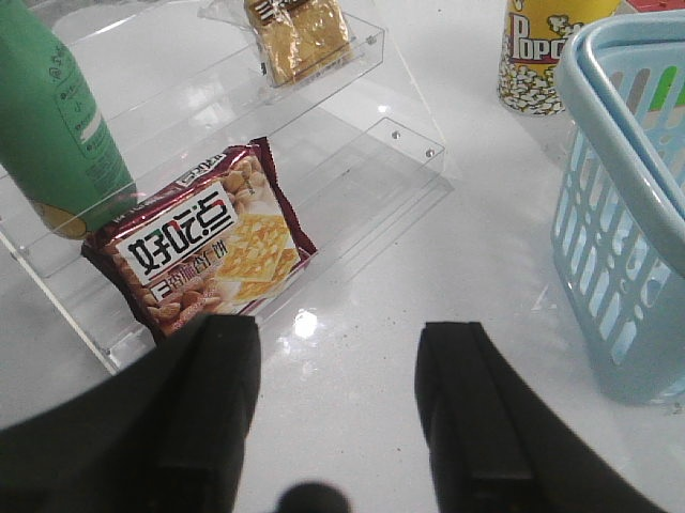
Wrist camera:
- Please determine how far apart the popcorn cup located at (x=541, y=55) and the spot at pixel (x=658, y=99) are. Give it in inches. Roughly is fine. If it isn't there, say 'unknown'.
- Roughly 6 in
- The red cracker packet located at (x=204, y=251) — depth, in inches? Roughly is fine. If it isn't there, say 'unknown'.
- Roughly 15 in
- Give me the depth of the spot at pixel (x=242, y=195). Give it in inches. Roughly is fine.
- Roughly 15 in
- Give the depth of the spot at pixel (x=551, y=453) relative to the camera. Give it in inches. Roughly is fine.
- Roughly 3 in
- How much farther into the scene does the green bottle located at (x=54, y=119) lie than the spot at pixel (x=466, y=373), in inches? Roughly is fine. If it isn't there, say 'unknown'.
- Roughly 8 in
